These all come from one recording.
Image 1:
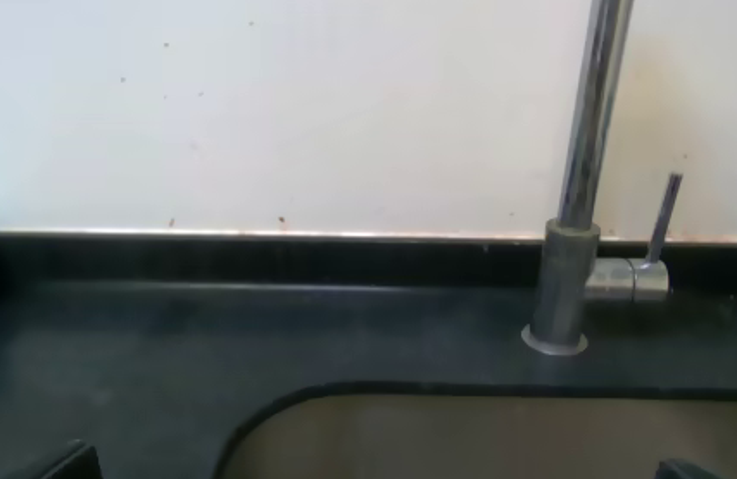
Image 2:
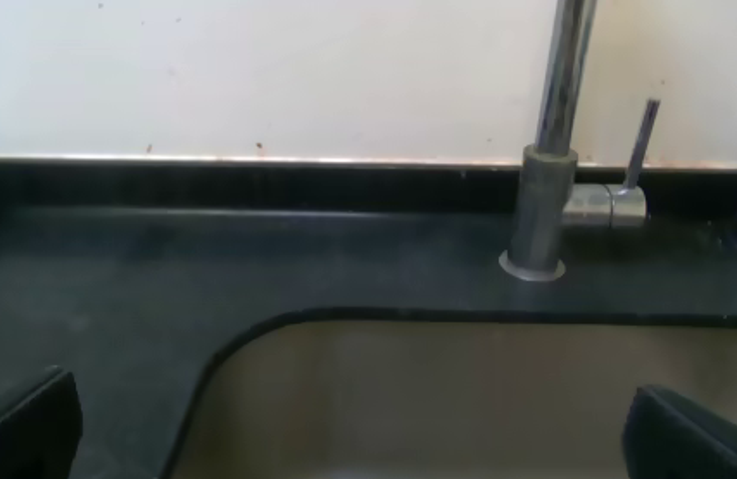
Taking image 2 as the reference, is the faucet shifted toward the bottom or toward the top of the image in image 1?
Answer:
Toward the bottom
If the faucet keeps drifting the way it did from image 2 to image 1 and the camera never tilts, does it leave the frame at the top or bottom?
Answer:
Bottom
